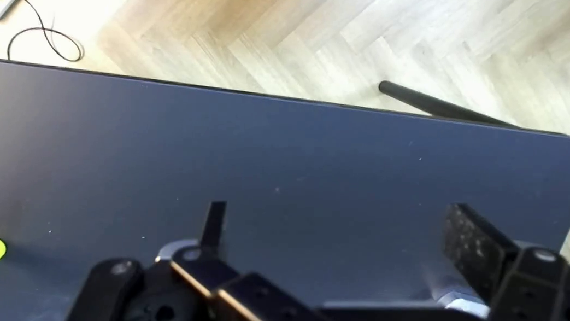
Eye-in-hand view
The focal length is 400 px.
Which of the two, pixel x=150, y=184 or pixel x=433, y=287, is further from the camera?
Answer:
That's pixel x=433, y=287.
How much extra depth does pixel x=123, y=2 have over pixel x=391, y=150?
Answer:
Around 59.9 centimetres, I think.
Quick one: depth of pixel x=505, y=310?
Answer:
Close to 8.8 centimetres.
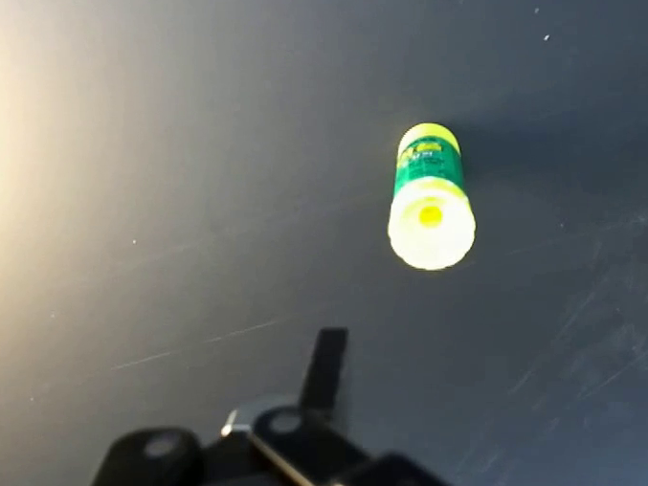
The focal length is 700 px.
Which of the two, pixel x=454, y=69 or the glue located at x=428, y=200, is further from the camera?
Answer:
That's pixel x=454, y=69.
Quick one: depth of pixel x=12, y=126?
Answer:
Close to 38.1 centimetres.
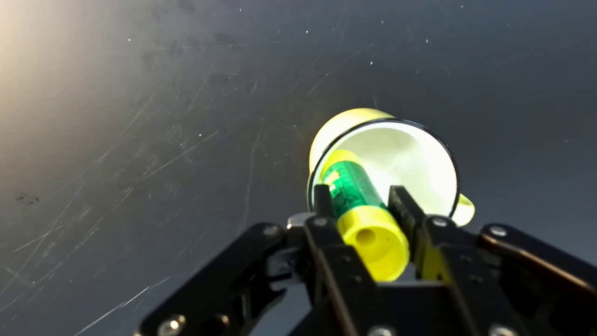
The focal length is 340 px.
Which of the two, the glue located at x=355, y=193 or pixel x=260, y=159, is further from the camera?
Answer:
That's pixel x=260, y=159.
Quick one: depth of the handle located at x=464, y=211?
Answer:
Close to 24.9 centimetres.
